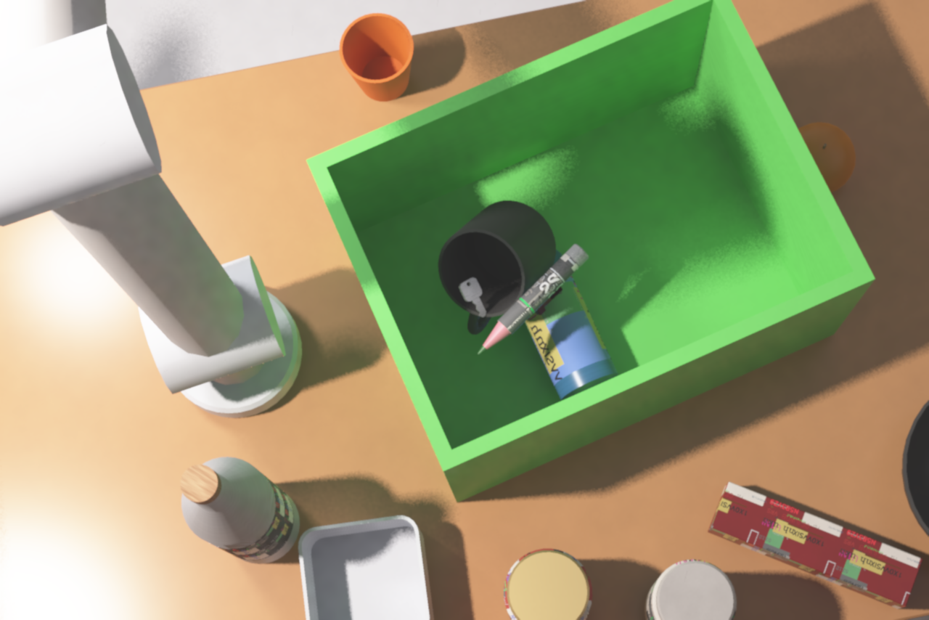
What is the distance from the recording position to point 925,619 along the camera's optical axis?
224.6 cm

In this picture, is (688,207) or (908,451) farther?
(688,207)

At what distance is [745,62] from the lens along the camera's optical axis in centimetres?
152.4

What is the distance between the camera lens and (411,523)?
1600mm

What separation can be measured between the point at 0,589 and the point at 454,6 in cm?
114.9

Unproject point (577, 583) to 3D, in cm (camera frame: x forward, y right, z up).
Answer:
(151.7, 9.9, -23.9)

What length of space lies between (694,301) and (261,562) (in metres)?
0.488

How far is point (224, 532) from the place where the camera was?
1.463 metres

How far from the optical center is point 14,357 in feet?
5.641

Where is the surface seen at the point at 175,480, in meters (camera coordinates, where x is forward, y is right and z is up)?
(1.684, -0.280, -0.166)

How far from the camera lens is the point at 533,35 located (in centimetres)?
177.0

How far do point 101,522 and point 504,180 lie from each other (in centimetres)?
51.7

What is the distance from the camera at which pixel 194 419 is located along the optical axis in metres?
1.696

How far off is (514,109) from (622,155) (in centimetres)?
18.8

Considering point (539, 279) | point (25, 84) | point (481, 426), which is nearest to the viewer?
point (25, 84)

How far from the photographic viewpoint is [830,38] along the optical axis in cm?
175.4

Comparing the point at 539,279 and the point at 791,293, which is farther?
the point at 791,293
